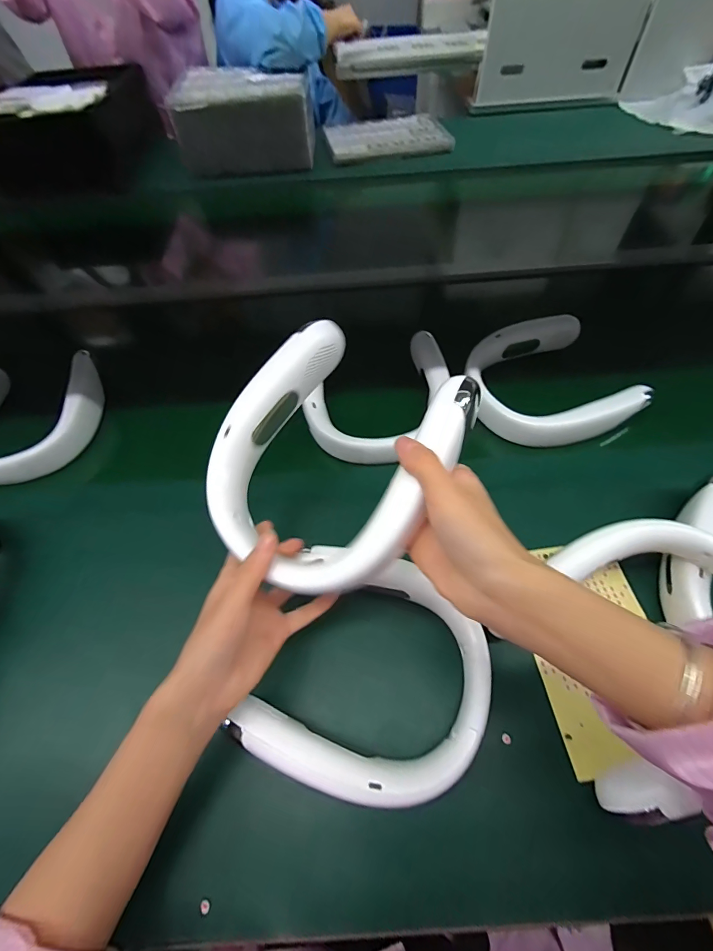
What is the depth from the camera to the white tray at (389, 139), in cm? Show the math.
Edge pixels: (328, 146), (448, 131)
Real size parallel to the image plane: about 33.0 cm
Size in the image = sqrt((448 - 328)^2 + (146 - 131)^2) = 121 px
Focal length: about 390 px
Depth = focal length * real size / size in the image = 390 * 33.0 / 121 = 106.4 cm
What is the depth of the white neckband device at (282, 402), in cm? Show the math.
Edge pixels: (456, 375), (327, 594)
Real size parallel to the image plane: about 20.2 cm
Size in the image = sqrt((456 - 327)^2 + (594 - 375)^2) = 254 px
Depth = focal length * real size / size in the image = 390 * 20.2 / 254 = 31.0 cm
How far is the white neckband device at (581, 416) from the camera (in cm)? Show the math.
Edge pixels: (479, 391), (653, 391)
Real size parallel to the image plane: about 23.1 cm
Size in the image = 653 - 479 = 174 px
Depth = focal length * real size / size in the image = 390 * 23.1 / 174 = 51.8 cm
